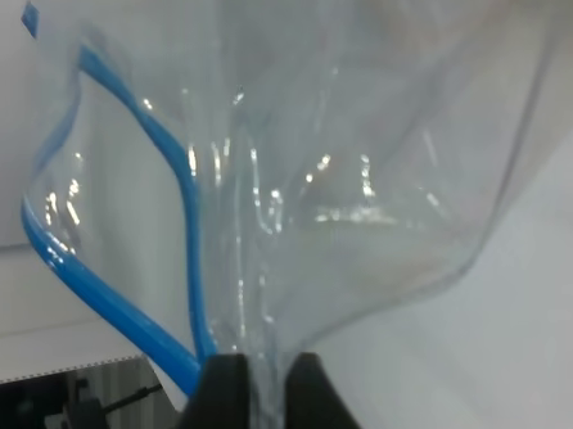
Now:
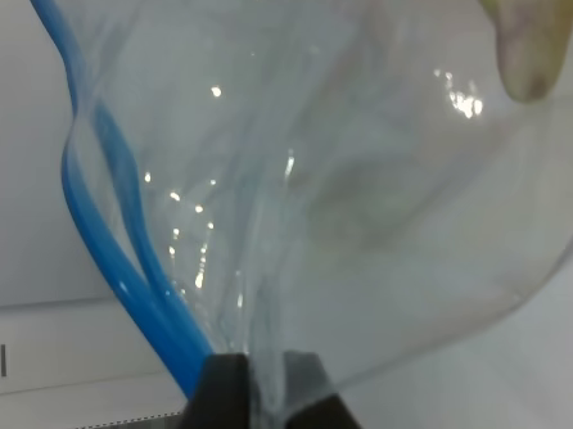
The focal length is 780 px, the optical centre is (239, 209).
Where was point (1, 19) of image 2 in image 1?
out of view
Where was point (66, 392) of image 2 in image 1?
[38, 336]
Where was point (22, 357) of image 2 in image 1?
out of view
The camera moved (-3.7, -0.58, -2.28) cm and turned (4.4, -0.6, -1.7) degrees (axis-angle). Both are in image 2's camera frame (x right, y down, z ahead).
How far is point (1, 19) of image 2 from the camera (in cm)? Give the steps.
Same point in image 1: out of view, so can't triangulate
Depth ≈ 57.1 cm
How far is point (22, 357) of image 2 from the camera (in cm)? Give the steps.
Same point in image 1: out of view, so can't triangulate
Depth ≈ 126.1 cm
